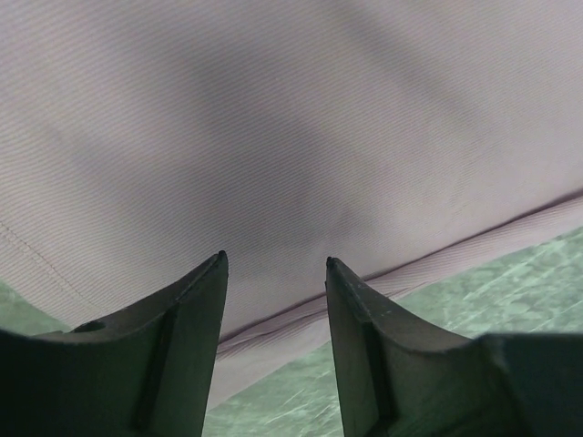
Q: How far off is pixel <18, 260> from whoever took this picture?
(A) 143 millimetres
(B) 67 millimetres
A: (A)
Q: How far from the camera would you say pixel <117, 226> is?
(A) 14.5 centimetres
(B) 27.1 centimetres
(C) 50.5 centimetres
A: (A)
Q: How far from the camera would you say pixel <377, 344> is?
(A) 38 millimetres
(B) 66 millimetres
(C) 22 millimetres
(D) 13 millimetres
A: (B)
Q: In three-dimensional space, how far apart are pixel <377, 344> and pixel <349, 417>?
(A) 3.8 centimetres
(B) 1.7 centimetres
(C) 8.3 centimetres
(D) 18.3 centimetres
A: (A)
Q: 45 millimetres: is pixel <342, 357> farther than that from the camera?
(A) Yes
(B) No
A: (A)
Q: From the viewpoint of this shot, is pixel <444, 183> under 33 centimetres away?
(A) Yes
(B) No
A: (A)
